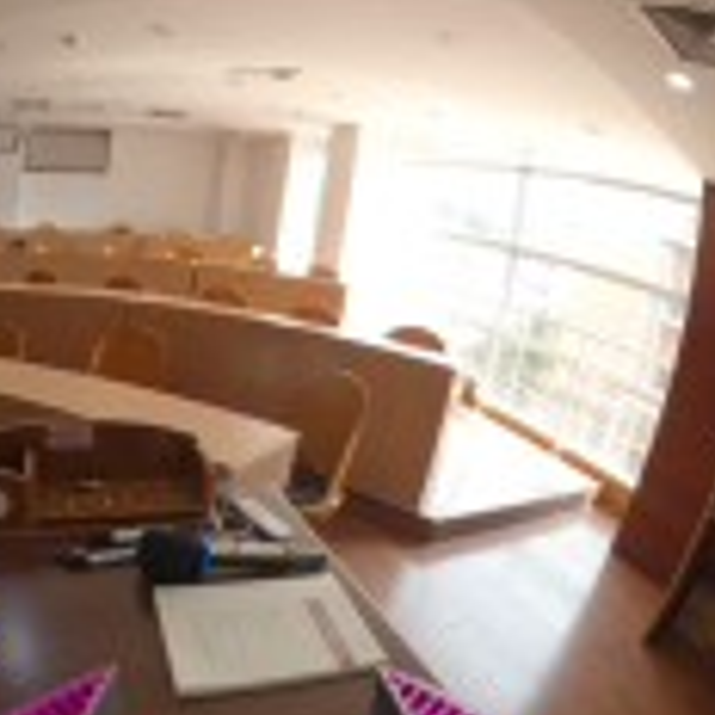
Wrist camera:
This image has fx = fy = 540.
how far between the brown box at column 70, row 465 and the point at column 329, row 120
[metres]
5.21
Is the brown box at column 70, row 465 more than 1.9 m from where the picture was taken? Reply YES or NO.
NO
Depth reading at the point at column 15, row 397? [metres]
1.56
